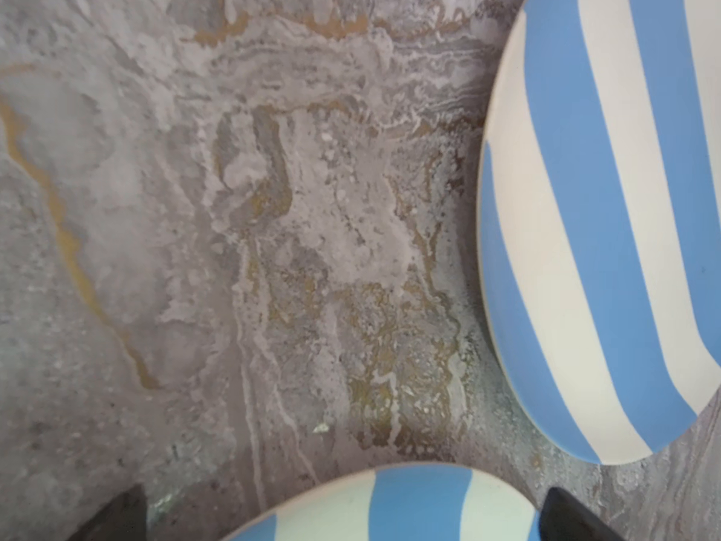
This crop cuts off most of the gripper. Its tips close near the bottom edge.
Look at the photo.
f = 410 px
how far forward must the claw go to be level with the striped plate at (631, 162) About 4.0 inches.
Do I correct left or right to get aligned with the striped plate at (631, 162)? Should be right.
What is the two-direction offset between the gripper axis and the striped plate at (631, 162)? Go 4.6 inches to the right and 2.1 inches up.
